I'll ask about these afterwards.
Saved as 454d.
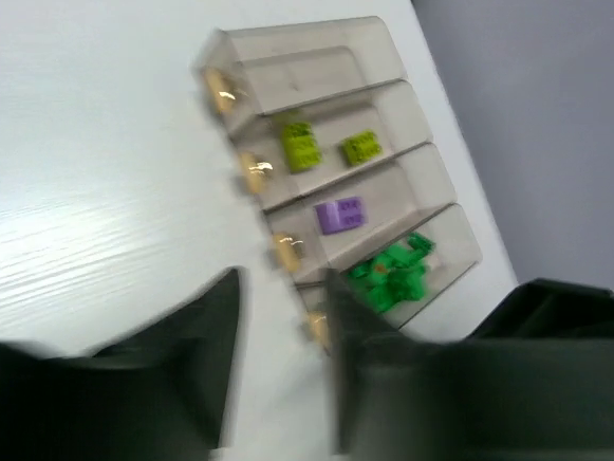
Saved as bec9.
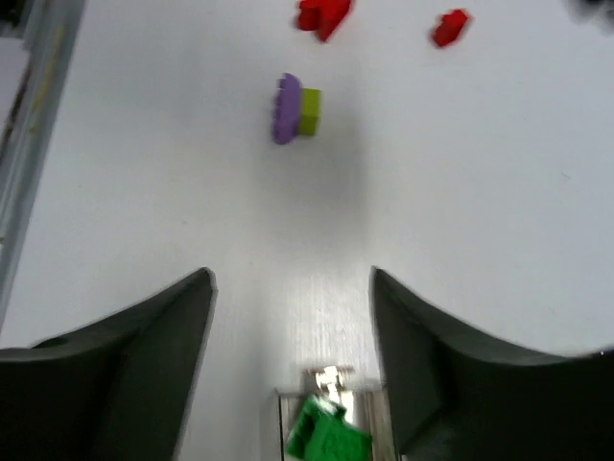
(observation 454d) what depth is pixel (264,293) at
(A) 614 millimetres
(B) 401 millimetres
(B)
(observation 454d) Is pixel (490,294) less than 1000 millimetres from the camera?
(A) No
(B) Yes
(B)
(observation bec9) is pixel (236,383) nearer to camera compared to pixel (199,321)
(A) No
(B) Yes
(A)
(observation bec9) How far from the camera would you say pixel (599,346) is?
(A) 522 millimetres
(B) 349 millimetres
(B)
